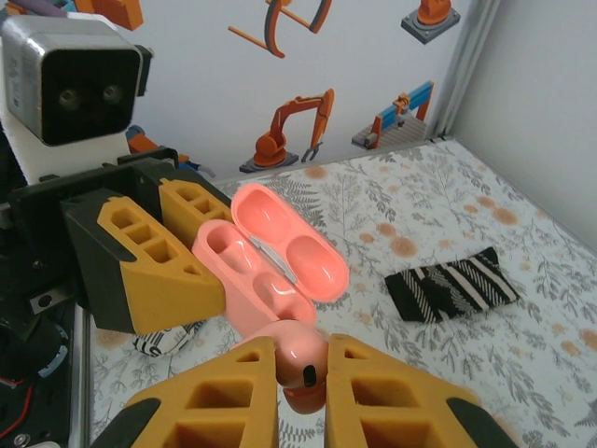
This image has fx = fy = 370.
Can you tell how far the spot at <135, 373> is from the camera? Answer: 15.8 inches
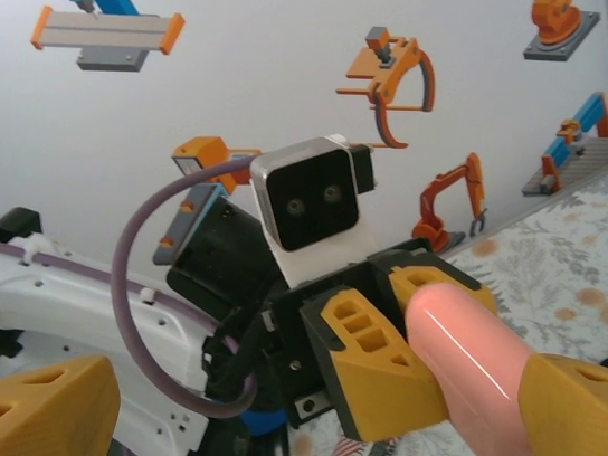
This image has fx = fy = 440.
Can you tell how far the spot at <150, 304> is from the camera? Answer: 12.7 inches
